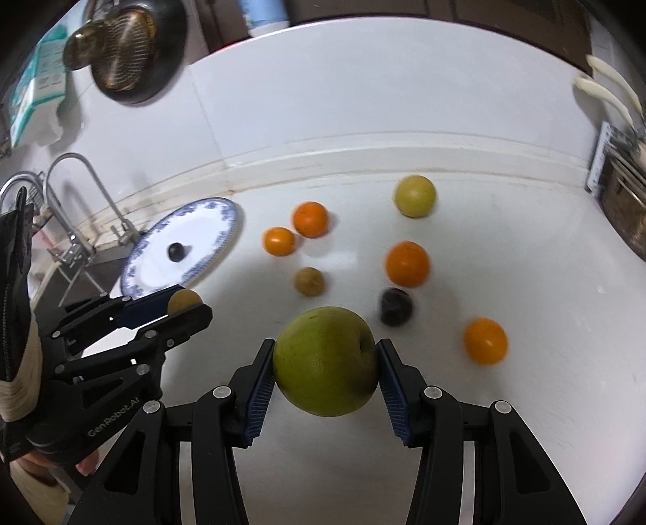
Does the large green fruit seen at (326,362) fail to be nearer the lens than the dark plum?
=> no
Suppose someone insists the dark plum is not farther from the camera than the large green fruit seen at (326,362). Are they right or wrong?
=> wrong
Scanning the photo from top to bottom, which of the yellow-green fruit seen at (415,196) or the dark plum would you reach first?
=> the yellow-green fruit
